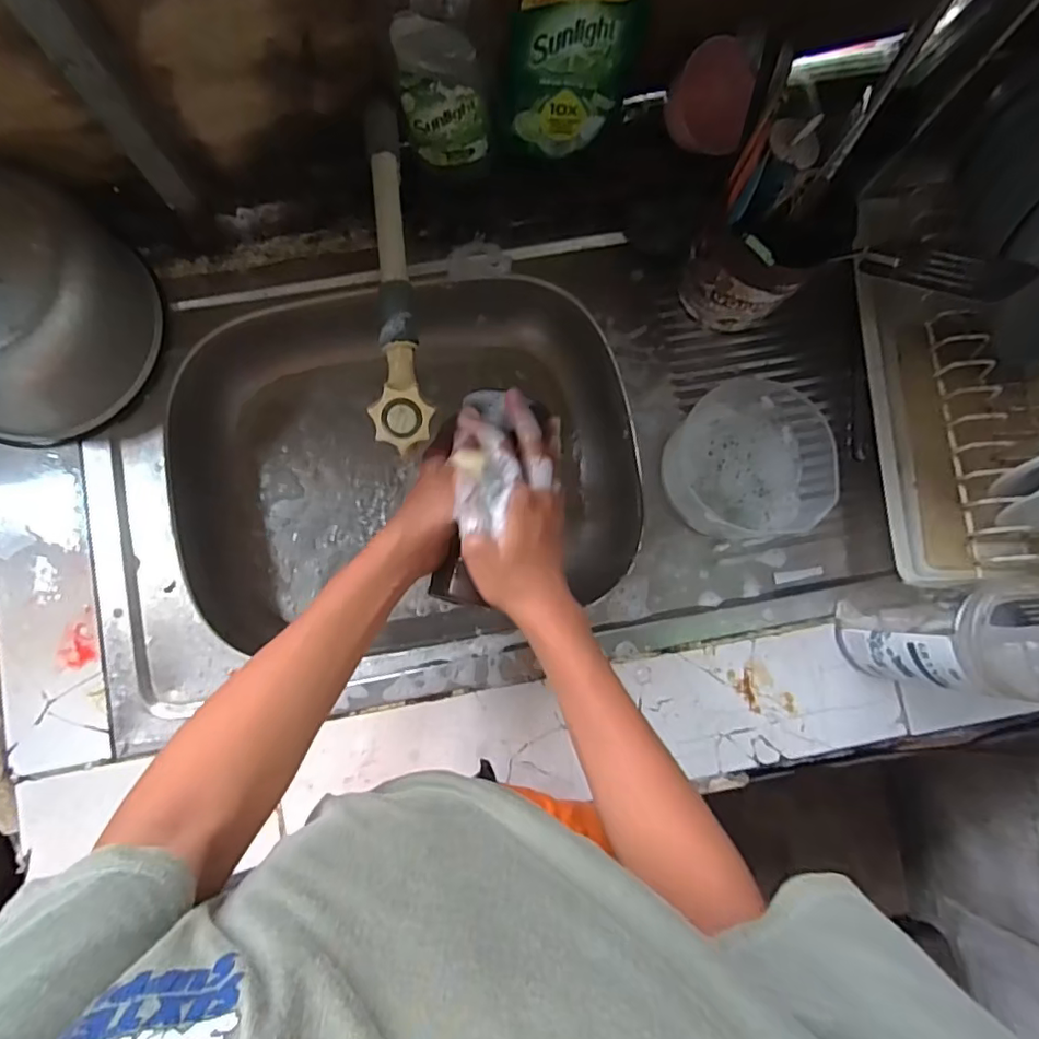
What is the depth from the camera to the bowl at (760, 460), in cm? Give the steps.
Edges: (661, 460), (838, 460)
True span across the view ≈ 17.7 cm
Span in the image = 838 − 661 = 177 px
Focal length ≈ 620 px
Depth = focal length × true span / span in the image = 620 × 17.7 / 177 = 62.0 cm
